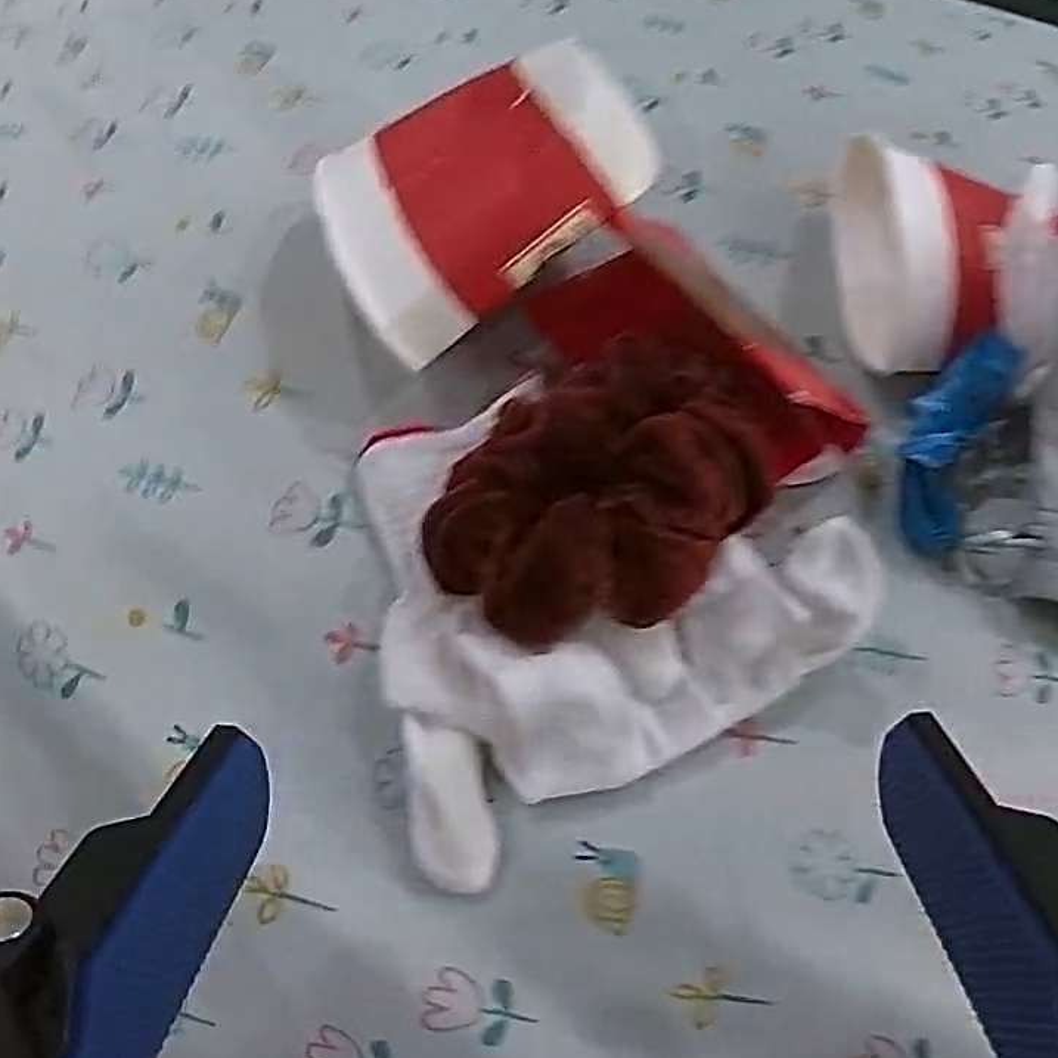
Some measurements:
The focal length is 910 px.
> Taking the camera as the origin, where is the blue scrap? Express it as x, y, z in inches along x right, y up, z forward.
(4.2, 0.5, 9.3)
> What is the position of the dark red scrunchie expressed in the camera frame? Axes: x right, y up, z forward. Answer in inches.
(0.4, -0.2, 7.5)
